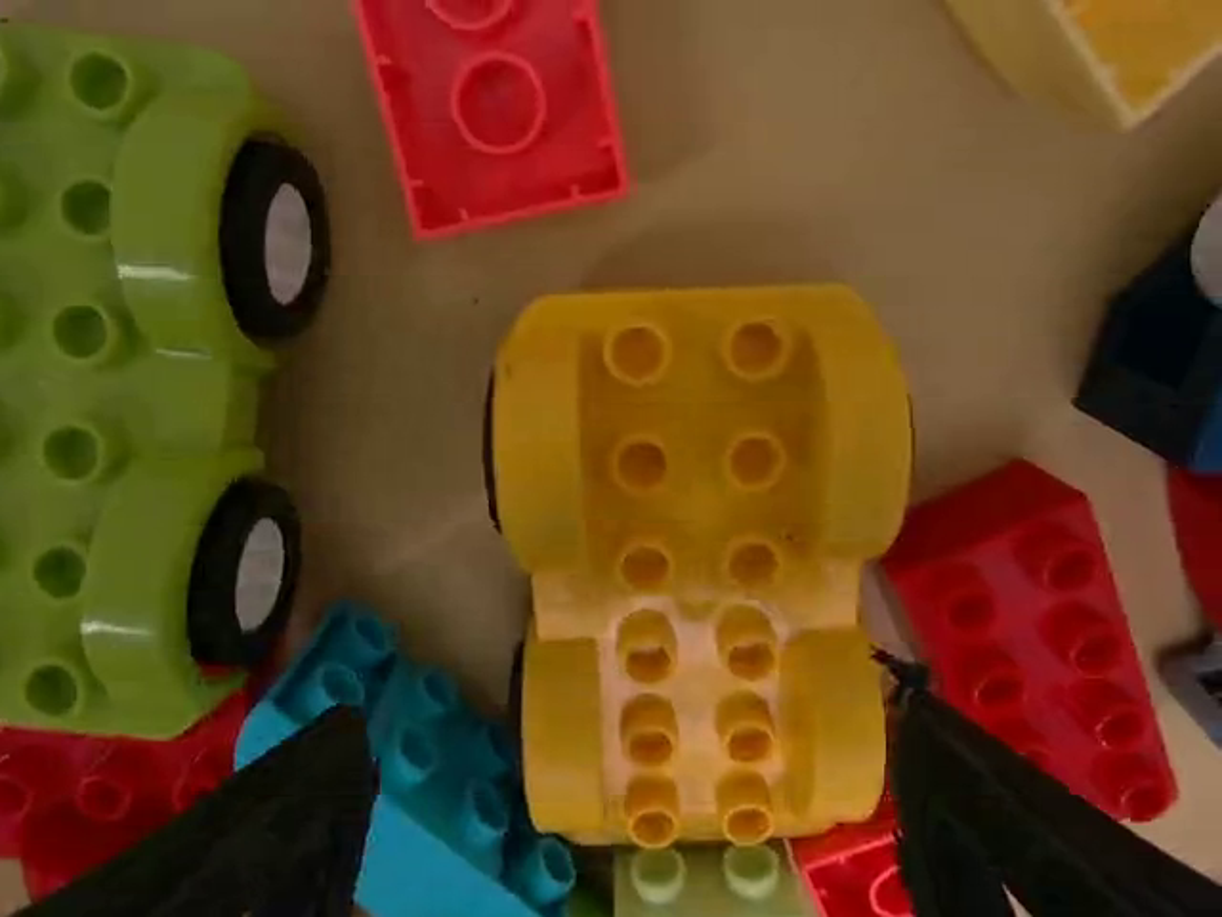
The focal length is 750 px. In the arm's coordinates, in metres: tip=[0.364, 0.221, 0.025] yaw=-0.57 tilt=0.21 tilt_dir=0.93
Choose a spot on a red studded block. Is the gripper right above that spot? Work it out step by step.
Red studded block: at (1043, 639)
Going straight down, the gripper lands at: (628, 656)
Offset right in the picture ≈ 0.068 m
Offset up in the picture ≈ -0.003 m
Picture right, in the arm's axes = (cos(yaw), sin(yaw)) = (cos(-0.57), sin(-0.57)) = (0.842, -0.540)
Picture up, in the arm's axes = (-sin(yaw), cos(yaw)) = (0.540, 0.842)
Move = offset right · picture right + offset up · picture up = 0.068 · (0.842, -0.540) + (-0.003) · (0.540, 0.842) = (0.056, -0.039) m
Target = tip + move = (0.364, 0.221) + (0.056, -0.039) = (0.420, 0.182) m
Length of the move = √(0.056² + (-0.039)²) = 0.068 m
Lined up (within 0.02 m)? 0.068 ≥ 0.02, so no
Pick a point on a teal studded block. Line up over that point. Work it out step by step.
Teal studded block: at (422, 765)
Going straight down, the gripper lands at: (628, 656)
Offset right in the picture ≈ -0.033 m
Offset up in the picture ≈ -0.020 m
Picture right, in the arm's axes = (cos(yaw), sin(yaw)) = (cos(-0.57), sin(-0.57)) = (0.842, -0.540)
Picture up, in the arm's axes = (-sin(yaw), cos(yaw)) = (0.540, 0.842)
Move = offset right · picture right + offset up · picture up = -0.033 · (0.842, -0.540) + (-0.020) · (0.540, 0.842) = (-0.039, 0.001) m
Target = tip + move = (0.364, 0.221) + (-0.039, 0.001) = (0.325, 0.222) m
Length of the move = √((-0.039)² + 0.001²) = 0.039 m
Lined up to begin with (within 0.02 m)? 0.039 ≥ 0.02, so no
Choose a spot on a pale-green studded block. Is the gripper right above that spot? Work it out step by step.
Pale-green studded block: at (709, 883)
Going straight down, the gripper lands at: (628, 656)
Offset right in the picture ≈ 0.013 m
Offset up in the picture ≈ -0.045 m
Picture right, in the arm's axes = (cos(yaw), sin(yaw)) = (cos(-0.57), sin(-0.57)) = (0.842, -0.540)
Picture up, in the arm's axes = (-sin(yaw), cos(yaw)) = (0.540, 0.842)
Move = offset right · picture right + offset up · picture up = 0.013 · (0.842, -0.540) + (-0.045) · (0.540, 0.842) = (-0.013, -0.045) m
Target = tip + move = (0.364, 0.221) + (-0.013, -0.045) = (0.351, 0.176) m
Length of the move = √((-0.013)² + (-0.045)²) = 0.047 m
Lined up (within 0.02 m)? 0.047 ≥ 0.02, so no
